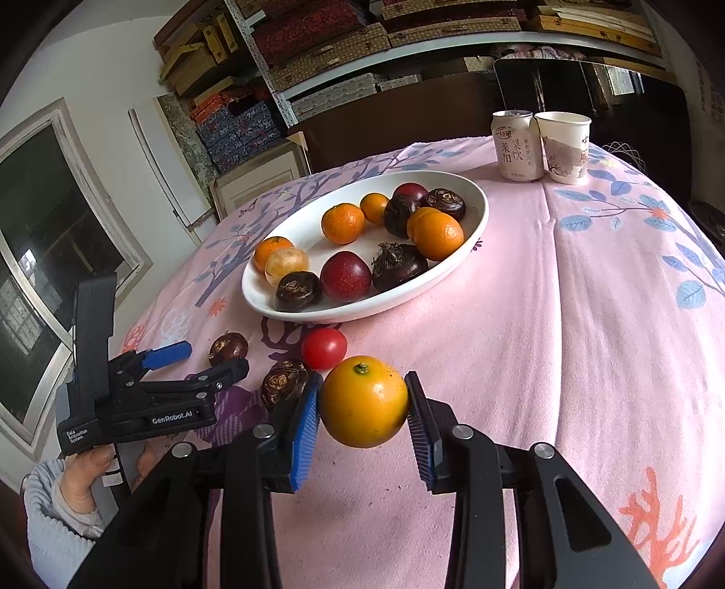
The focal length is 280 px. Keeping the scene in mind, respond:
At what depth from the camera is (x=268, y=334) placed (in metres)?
0.245

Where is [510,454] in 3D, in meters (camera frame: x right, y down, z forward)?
(0.045, 0.044, 0.068)

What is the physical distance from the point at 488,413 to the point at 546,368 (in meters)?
0.044

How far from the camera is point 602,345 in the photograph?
0.121 metres

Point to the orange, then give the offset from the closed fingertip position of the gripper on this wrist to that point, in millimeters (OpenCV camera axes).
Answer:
(364, 401), offset (-1, -5, -37)

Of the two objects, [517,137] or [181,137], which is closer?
[517,137]

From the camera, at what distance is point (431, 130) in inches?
36.17

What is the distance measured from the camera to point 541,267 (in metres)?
0.184

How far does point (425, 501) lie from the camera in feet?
0.361

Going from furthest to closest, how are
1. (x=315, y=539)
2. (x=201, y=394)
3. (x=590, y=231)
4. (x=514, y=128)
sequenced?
1. (x=514, y=128)
2. (x=590, y=231)
3. (x=201, y=394)
4. (x=315, y=539)

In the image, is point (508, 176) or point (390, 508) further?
point (508, 176)

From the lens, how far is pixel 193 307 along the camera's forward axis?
355 millimetres

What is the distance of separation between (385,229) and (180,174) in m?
1.500

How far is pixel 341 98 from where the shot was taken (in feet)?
3.137

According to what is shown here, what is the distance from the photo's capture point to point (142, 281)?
103.0cm

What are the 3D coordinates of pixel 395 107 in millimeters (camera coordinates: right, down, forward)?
(123, -799, 893)

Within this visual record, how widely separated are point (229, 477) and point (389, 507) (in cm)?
9.5

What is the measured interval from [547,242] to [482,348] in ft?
0.403
